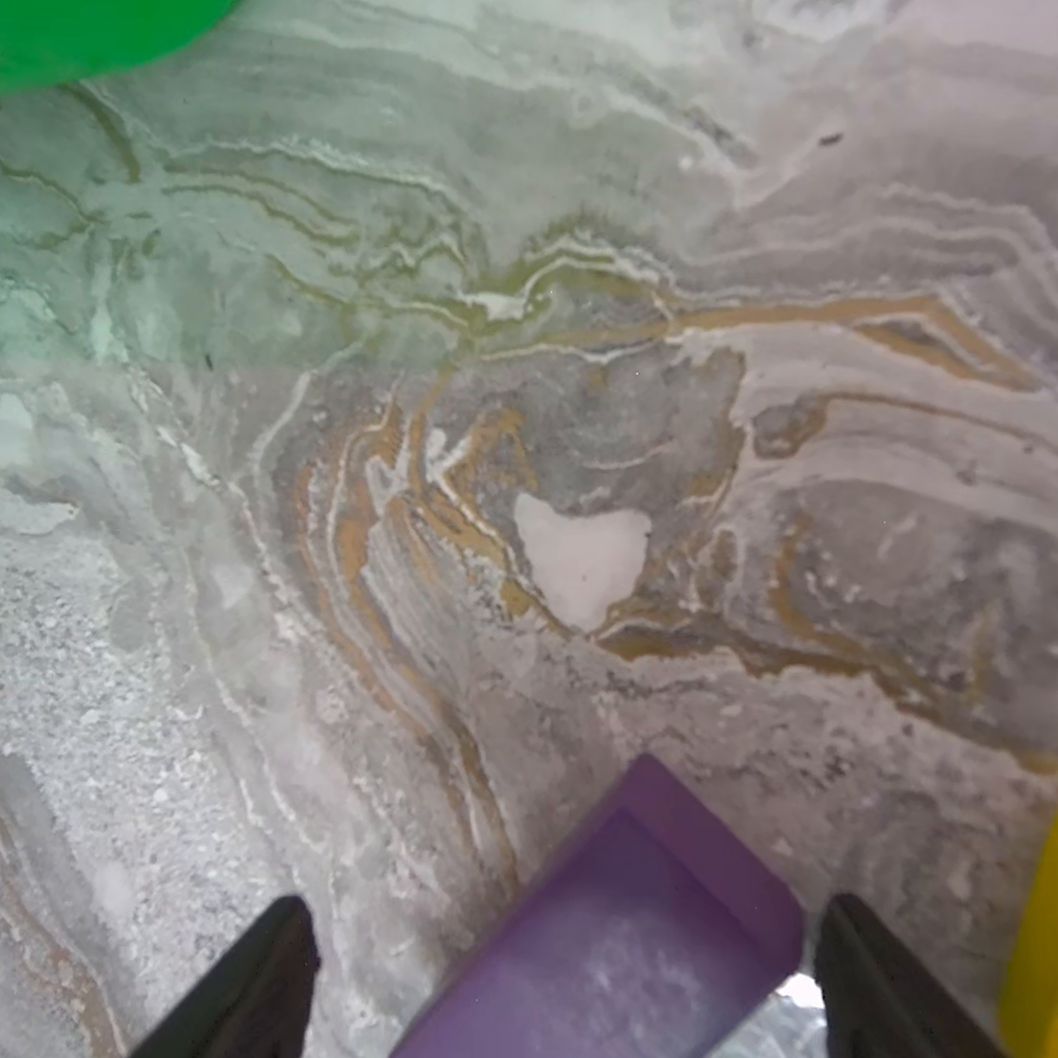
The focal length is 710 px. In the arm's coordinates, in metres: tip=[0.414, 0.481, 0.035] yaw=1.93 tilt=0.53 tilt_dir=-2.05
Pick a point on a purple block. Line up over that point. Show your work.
Purple block: pixel (604, 999)
Spot straight below the gripper: (563, 938)
Error right in the image ~ 0.006 m
Error up in the image ~ -0.007 m
Image right, in the arm's axes = (cos(yaw), sin(yaw)) = (cos(1.93), sin(1.93)) = (-0.352, 0.936)
Image up, in the arm's axes = (-sin(yaw), cos(yaw)) = (-0.936, -0.352)
Move = error right * image right + error up * image up = 0.006 * (-0.352, 0.936) + (-0.007) * (-0.936, -0.352) = (0.004, 0.008) m
New position = tip + move = (0.414, 0.481) + (0.004, 0.008) = (0.418, 0.489) m
Length of the move = sqrt(0.004**2 + 0.008**2) = 0.009 m
Lined up before moving (within 0.02 m)? 0.009 < 0.02, so yes
